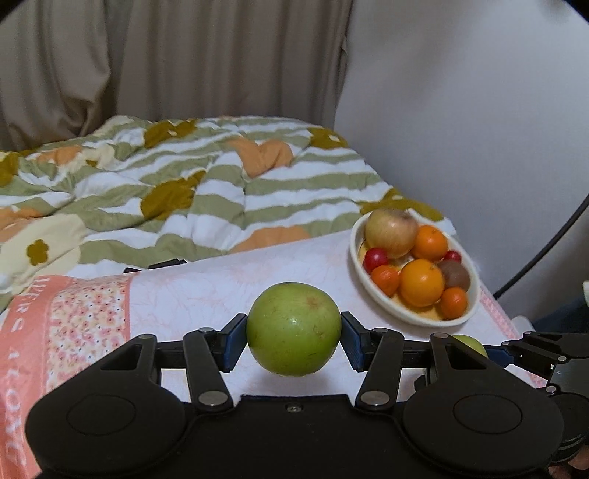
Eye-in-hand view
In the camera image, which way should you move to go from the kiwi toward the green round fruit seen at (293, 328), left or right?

left

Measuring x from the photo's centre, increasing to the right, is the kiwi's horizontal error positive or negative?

positive

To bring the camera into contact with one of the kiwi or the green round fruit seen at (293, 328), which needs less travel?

the green round fruit

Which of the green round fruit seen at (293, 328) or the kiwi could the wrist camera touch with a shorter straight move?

the green round fruit

